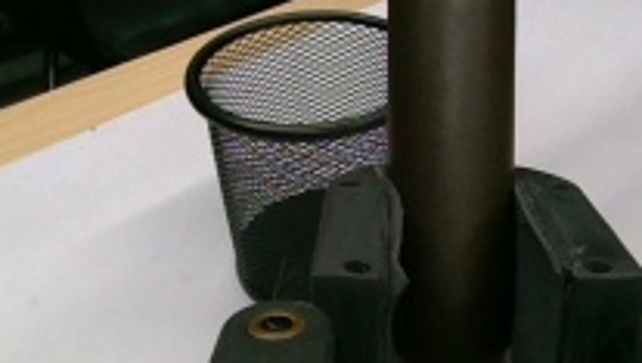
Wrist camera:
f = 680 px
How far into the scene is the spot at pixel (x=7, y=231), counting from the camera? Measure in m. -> around 0.34 m
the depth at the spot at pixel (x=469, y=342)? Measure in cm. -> around 9 cm
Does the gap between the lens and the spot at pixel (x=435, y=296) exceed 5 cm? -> yes
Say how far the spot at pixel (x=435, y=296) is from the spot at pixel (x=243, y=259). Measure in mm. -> around 194 mm
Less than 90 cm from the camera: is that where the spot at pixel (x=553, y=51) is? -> yes
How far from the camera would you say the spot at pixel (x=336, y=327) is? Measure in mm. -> around 75 mm
